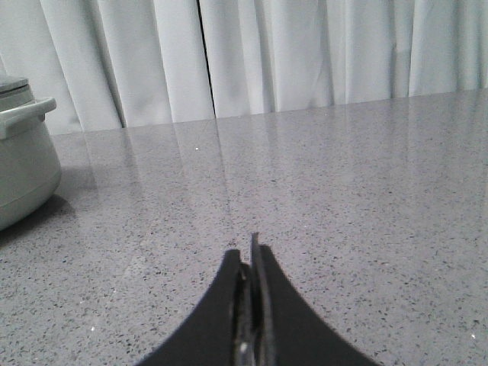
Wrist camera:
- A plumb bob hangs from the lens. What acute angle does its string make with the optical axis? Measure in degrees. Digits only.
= 67
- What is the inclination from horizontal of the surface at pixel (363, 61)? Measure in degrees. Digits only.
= 85
